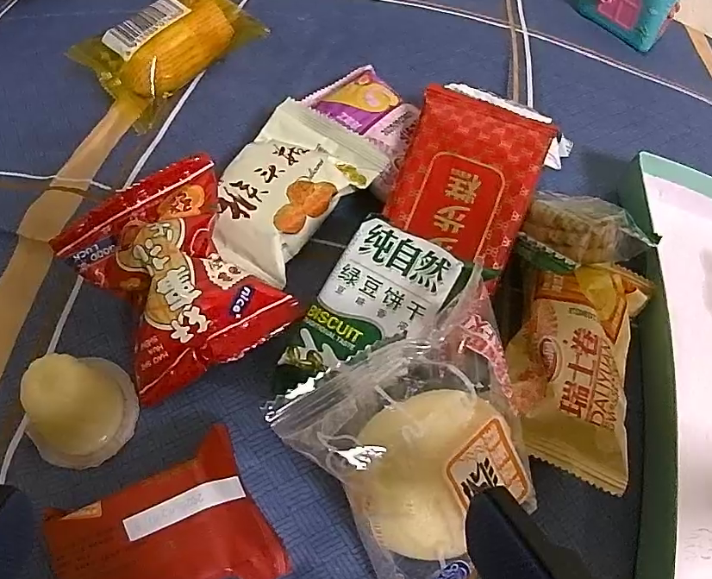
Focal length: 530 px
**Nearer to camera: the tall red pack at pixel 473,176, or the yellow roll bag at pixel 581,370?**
yellow roll bag

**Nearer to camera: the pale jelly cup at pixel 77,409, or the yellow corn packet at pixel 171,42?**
pale jelly cup

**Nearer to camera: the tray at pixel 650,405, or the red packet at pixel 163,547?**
red packet

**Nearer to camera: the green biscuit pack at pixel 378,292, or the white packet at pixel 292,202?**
green biscuit pack

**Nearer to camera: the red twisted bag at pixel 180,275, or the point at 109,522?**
point at 109,522

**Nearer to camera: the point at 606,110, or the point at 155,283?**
point at 155,283

